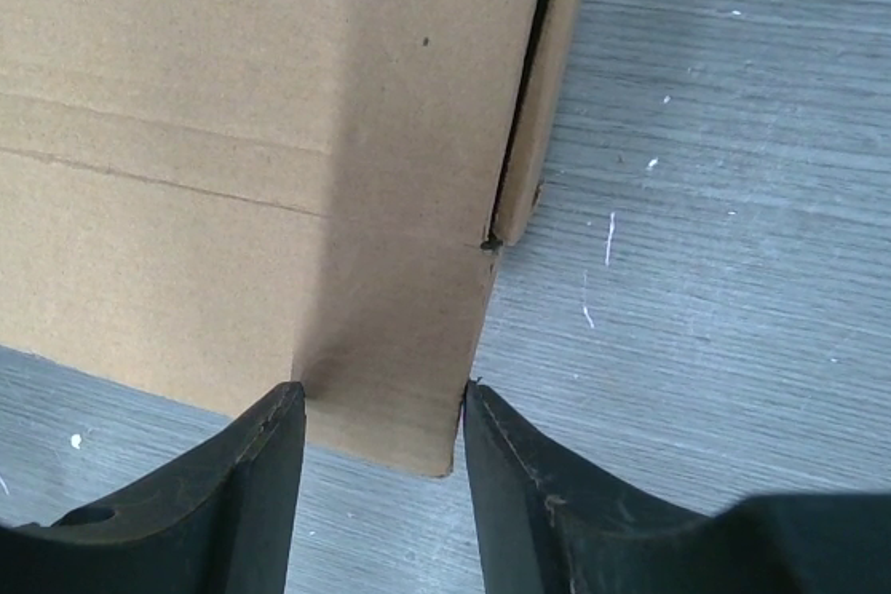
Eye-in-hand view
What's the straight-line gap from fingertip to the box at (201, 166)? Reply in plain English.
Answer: About 2.6 inches from the box.
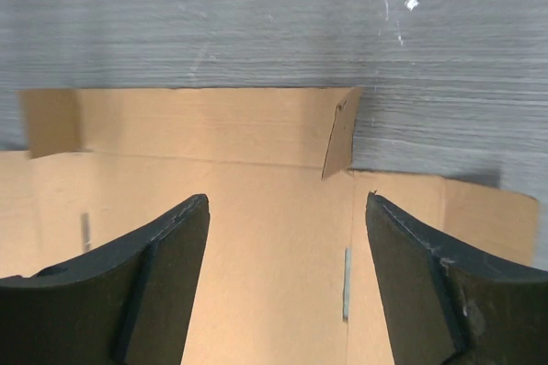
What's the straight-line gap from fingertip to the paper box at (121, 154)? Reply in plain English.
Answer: About 9.2 inches from the paper box.
